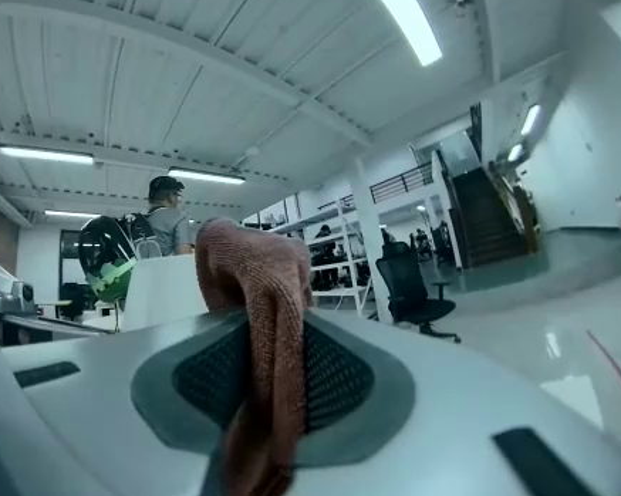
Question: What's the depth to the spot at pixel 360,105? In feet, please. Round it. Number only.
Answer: 8

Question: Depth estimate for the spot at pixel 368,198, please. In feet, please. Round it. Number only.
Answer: 11

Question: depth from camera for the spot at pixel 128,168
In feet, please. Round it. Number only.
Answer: 8

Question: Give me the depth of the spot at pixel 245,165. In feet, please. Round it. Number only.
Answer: 11

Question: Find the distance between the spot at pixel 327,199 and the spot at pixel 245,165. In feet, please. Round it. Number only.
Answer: 9

